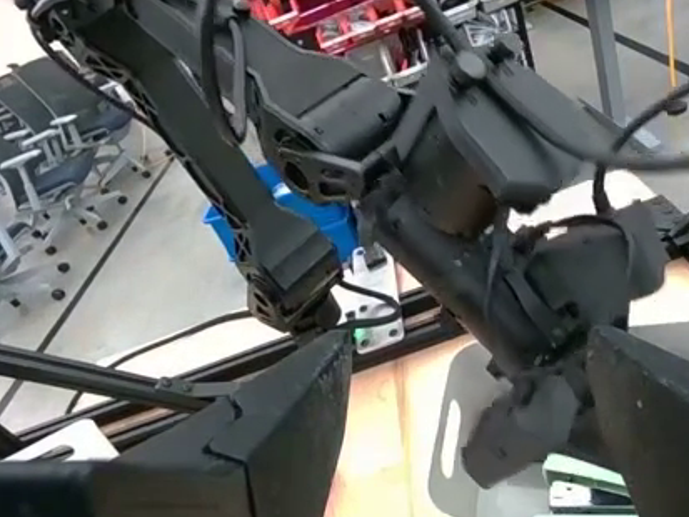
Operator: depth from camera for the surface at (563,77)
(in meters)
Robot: 2.93 m
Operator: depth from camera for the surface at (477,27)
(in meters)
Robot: 1.85 m
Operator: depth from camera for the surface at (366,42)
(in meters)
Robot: 2.00 m
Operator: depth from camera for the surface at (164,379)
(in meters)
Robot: 0.57 m
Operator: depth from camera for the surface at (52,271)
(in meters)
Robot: 3.63 m
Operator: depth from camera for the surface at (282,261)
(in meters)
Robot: 0.47 m
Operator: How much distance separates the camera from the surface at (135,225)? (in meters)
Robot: 3.78 m
